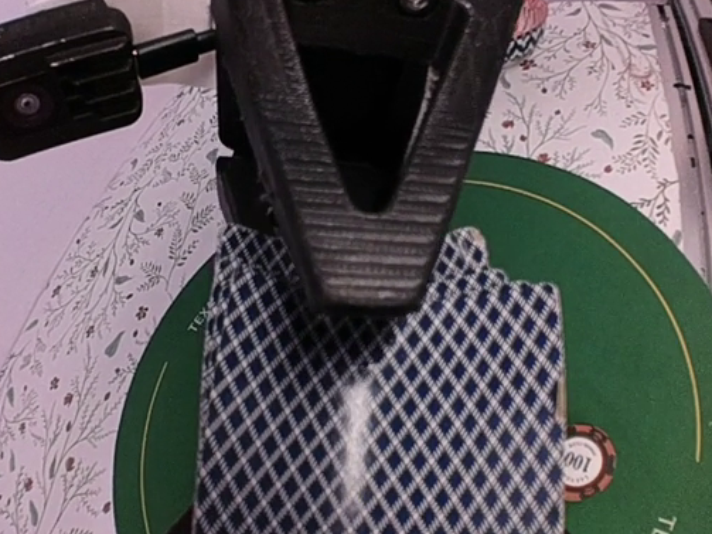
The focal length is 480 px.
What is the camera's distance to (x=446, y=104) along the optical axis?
0.079m

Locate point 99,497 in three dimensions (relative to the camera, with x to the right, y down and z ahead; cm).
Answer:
(-22.7, 20.5, 35.4)

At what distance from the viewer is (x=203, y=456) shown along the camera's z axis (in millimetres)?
66

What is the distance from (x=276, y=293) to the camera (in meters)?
0.083

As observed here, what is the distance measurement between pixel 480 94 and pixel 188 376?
0.370 m

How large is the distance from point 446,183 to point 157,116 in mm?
745

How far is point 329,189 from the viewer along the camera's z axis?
0.230 feet

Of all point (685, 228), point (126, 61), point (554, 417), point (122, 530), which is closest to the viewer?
point (554, 417)

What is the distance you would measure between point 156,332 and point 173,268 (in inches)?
3.00

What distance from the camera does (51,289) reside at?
1.814 feet

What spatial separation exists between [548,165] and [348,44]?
0.327 meters

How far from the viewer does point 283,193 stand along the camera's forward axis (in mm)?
69

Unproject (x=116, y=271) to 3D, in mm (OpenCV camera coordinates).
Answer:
(-278, 6, 516)

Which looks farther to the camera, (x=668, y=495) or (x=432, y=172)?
(x=668, y=495)

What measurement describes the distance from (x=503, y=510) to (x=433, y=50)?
8.7 centimetres

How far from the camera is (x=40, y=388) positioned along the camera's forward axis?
0.458m

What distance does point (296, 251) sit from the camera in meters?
0.068

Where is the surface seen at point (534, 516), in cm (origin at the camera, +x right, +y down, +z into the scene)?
(2.6, 3.7, 6.1)

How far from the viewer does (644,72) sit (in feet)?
1.290

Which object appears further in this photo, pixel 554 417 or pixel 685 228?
pixel 685 228

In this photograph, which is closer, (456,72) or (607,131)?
(456,72)

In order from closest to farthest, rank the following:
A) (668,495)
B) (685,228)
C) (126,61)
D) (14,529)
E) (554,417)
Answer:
1. (554,417)
2. (126,61)
3. (668,495)
4. (685,228)
5. (14,529)

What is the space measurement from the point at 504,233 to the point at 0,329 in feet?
1.987
